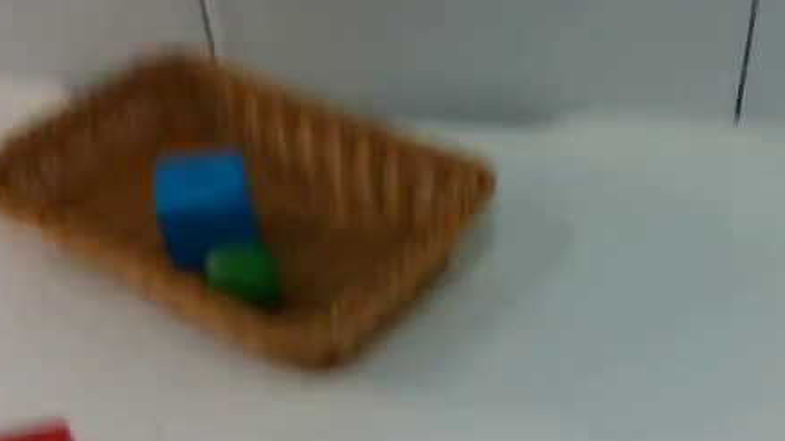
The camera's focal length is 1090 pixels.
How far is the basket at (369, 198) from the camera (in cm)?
70.8
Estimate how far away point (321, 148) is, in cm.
72.9
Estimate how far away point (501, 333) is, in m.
0.641
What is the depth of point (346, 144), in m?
0.715
